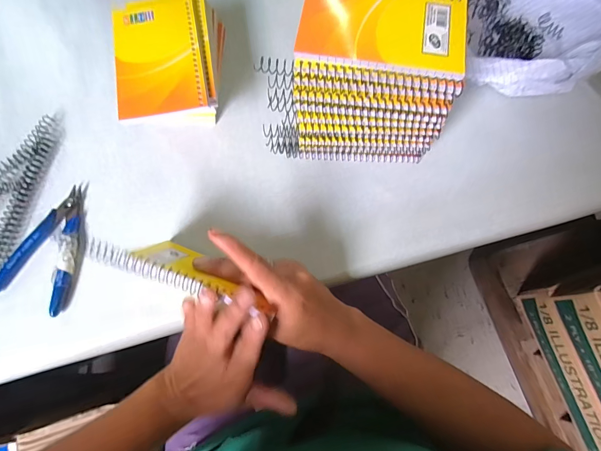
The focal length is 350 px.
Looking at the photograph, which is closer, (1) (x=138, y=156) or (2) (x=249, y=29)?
(1) (x=138, y=156)

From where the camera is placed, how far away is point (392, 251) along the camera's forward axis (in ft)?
1.13

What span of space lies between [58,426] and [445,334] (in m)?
1.01

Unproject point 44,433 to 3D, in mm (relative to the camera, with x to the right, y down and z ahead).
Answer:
(-306, 248, 419)

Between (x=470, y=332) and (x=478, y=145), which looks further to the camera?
(x=470, y=332)

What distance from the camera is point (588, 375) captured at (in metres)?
0.77

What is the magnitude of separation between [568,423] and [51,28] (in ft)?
4.29

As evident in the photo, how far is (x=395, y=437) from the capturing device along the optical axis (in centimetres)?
28.9

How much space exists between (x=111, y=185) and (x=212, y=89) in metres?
0.15

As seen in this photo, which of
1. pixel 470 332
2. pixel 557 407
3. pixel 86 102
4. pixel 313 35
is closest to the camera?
pixel 313 35

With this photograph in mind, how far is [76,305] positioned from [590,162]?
1.792ft

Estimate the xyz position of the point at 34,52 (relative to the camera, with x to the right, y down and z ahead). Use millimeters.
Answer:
(-316, -206, 403)

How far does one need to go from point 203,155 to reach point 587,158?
414 mm

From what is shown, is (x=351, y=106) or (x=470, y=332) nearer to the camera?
(x=351, y=106)

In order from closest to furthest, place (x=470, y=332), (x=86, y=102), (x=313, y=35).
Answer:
(x=313, y=35)
(x=86, y=102)
(x=470, y=332)

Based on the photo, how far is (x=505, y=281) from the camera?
3.194 ft

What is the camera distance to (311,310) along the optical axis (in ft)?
0.88

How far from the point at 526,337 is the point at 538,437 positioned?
0.79 metres

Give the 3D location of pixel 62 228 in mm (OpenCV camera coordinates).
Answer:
(-235, 3, 341)

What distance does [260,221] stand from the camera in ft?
1.16

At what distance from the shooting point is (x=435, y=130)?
1.012 ft

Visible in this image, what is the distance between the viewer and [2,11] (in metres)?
0.42

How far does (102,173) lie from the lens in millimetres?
366
